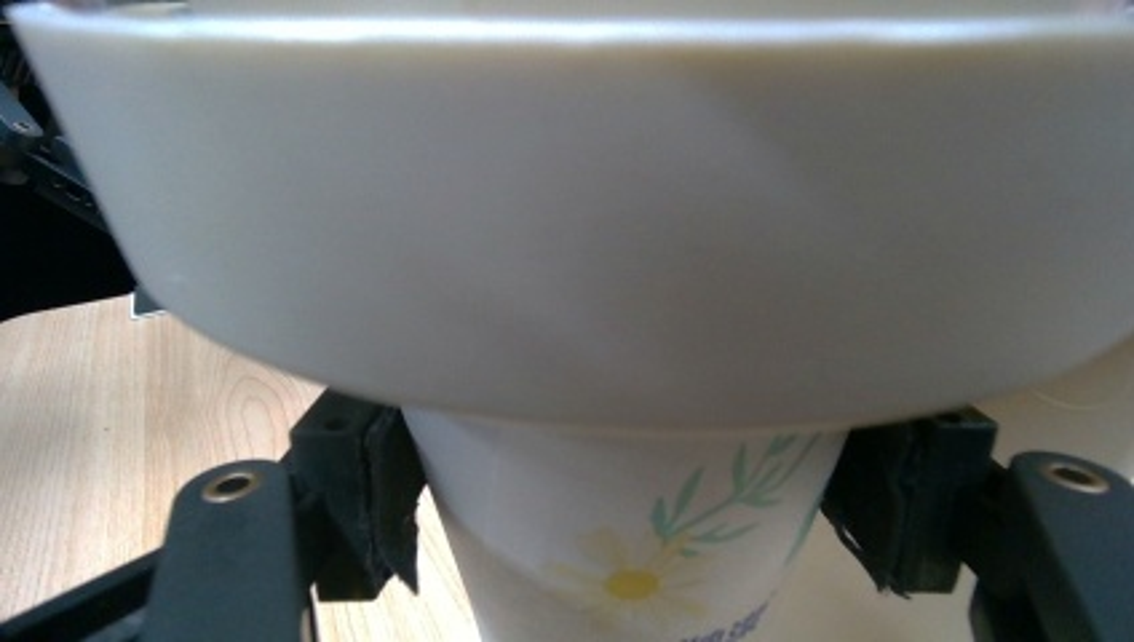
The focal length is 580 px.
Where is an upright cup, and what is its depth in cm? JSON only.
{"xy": [629, 549], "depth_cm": 6.6}
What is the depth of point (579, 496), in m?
0.06
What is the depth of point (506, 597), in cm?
7.9
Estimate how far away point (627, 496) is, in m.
0.06
